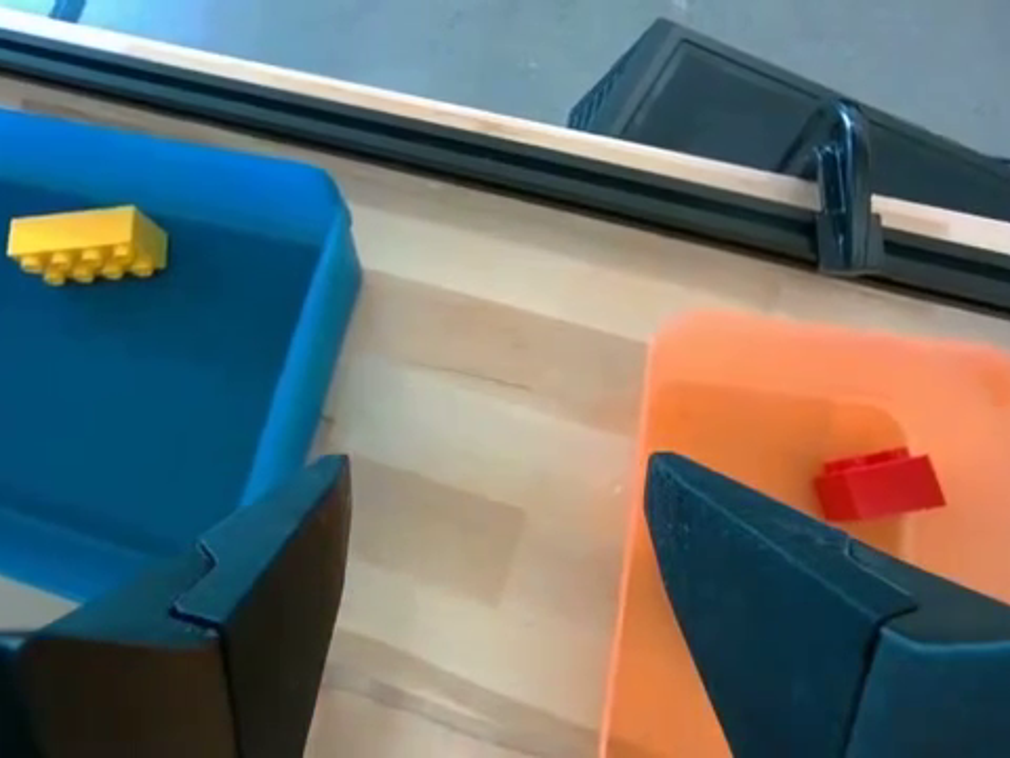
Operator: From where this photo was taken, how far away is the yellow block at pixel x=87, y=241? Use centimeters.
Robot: around 32.1 cm
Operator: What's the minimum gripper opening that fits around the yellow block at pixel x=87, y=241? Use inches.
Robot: around 1.4 in
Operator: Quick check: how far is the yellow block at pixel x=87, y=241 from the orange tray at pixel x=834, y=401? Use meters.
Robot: around 0.343 m
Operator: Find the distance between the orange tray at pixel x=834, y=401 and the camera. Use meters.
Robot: around 0.289 m
